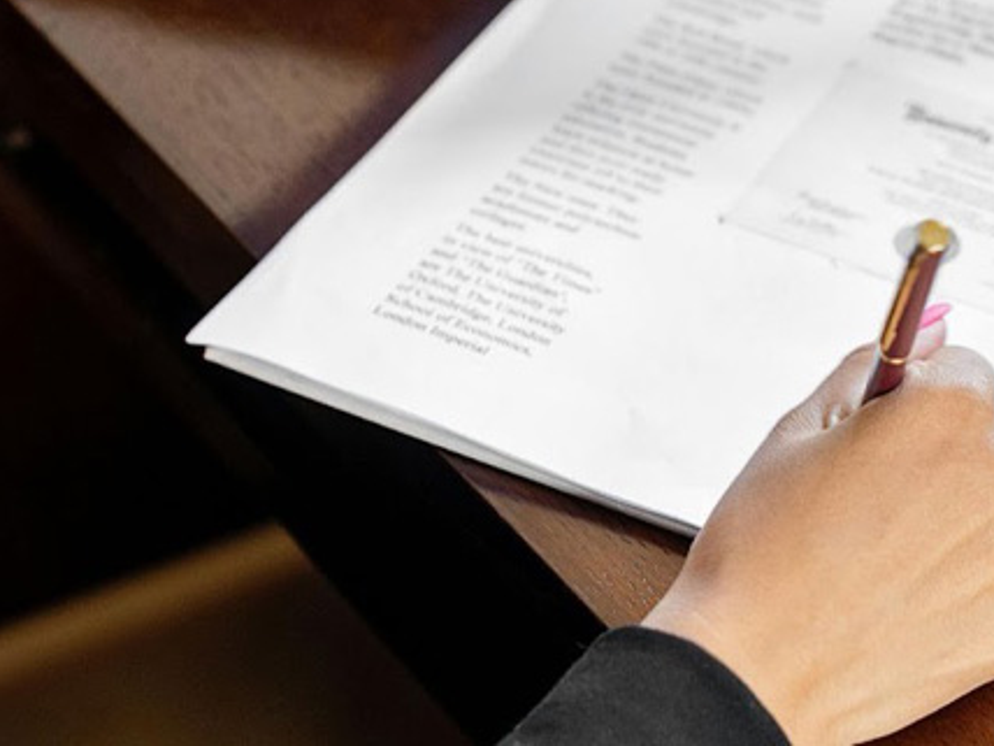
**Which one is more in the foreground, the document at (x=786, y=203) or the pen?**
The pen

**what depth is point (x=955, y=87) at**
706 mm

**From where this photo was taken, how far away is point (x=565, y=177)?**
686 mm

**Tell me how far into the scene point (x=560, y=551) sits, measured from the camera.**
597 mm

